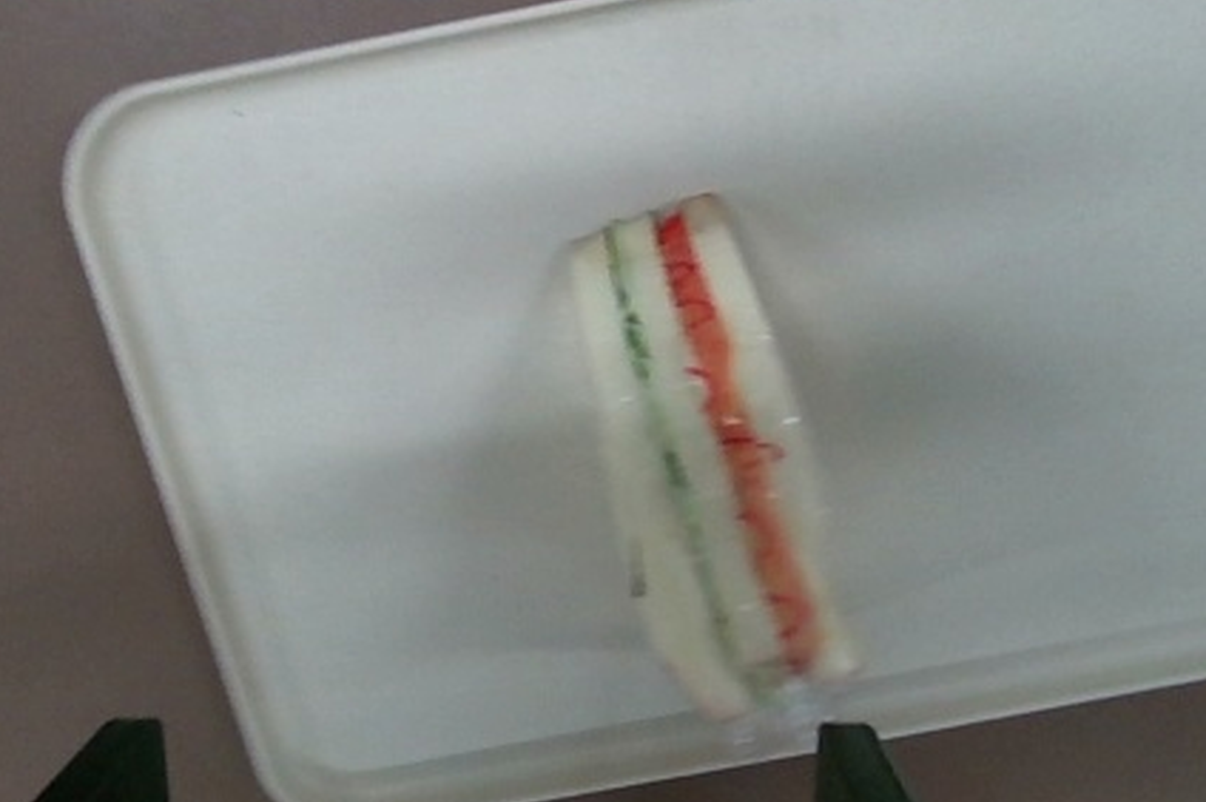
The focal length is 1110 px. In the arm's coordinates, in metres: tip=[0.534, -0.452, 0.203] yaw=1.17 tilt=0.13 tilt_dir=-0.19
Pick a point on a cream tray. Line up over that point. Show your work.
Cream tray: at (376, 311)
Going straight down, the gripper lands at: (522, 365)
Gap right in the picture: about -0.045 m
Gap up in the picture: about 0.019 m
Picture right, in the arm's axes = (cos(yaw), sin(yaw)) = (cos(1.17), sin(1.17)) = (0.390, 0.921)
Picture up, in the arm's axes = (-sin(yaw), cos(yaw)) = (-0.921, 0.390)
Move = gap right * picture right + gap up * picture up = -0.045 * (0.390, 0.921) + 0.019 * (-0.921, 0.390) = (-0.035, -0.034) m
New position = tip + move = (0.534, -0.452) + (-0.035, -0.034) = (0.499, -0.486) m
Distance to move = sqrt((-0.035)^2 + (-0.034)^2) = 0.049 m
Already lined up (within 0.02 m)? 0.049 >= 0.02, so no
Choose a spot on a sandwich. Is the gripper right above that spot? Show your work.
Sandwich: at (703, 450)
Going straight down, the gripper lands at: (522, 365)
Gap right in the picture: about 0.049 m
Gap up in the picture: about -0.004 m
Picture right, in the arm's axes = (cos(yaw), sin(yaw)) = (cos(1.17), sin(1.17)) = (0.390, 0.921)
Picture up, in the arm's axes = (-sin(yaw), cos(yaw)) = (-0.921, 0.390)
Move = gap right * picture right + gap up * picture up = 0.049 * (0.390, 0.921) + (-0.004) * (-0.921, 0.390) = (0.023, 0.044) m
New position = tip + move = (0.534, -0.452) + (0.023, 0.044) = (0.557, -0.408) m
Distance to move = sqrt(0.023^2 + 0.044^2) = 0.050 m
Lined up (within 0.02 m)? 0.050 >= 0.02, so no
